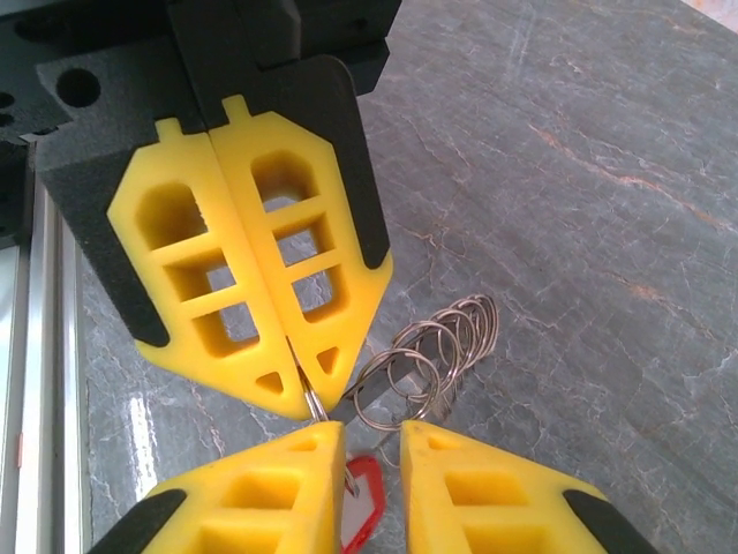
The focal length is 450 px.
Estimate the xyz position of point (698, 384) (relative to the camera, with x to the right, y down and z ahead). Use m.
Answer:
(0.196, 0.067, 0.270)

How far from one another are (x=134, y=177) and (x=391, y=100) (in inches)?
15.35

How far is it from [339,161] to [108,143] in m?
0.039

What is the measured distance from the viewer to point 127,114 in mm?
75

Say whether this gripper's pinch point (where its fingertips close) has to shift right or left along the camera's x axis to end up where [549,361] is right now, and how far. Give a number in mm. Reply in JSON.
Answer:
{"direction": "right", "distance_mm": 108}

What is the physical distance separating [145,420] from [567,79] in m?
0.476

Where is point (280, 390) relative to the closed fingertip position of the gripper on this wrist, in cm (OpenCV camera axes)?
(-2.0, -1.0, 0.2)

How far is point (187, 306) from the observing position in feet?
0.278

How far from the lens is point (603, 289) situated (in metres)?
0.309

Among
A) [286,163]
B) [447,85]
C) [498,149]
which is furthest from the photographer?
[447,85]

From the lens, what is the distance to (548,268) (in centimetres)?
31.9

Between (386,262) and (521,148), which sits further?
(521,148)

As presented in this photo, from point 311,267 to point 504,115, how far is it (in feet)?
1.263

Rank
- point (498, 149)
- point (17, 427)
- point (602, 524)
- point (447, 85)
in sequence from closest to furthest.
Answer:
point (602, 524) → point (17, 427) → point (498, 149) → point (447, 85)

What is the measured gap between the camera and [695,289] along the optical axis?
30.9 centimetres

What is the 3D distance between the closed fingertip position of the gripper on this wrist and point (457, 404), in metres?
0.181

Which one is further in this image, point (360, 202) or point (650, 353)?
point (650, 353)

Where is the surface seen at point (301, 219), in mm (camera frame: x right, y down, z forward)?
(-14, -10, 88)

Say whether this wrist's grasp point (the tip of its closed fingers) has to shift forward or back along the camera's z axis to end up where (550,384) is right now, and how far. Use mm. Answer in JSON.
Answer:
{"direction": "forward", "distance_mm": 176}

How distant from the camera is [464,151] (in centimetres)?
39.0

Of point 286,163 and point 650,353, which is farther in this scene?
point 650,353

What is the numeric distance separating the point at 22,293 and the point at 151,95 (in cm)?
31.1

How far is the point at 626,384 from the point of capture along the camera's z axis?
0.269 m

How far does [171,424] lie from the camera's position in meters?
0.255

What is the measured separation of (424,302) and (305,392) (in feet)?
0.694

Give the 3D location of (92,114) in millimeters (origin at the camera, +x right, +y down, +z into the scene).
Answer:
(-46, -26, 73)

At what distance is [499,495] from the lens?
0.233ft
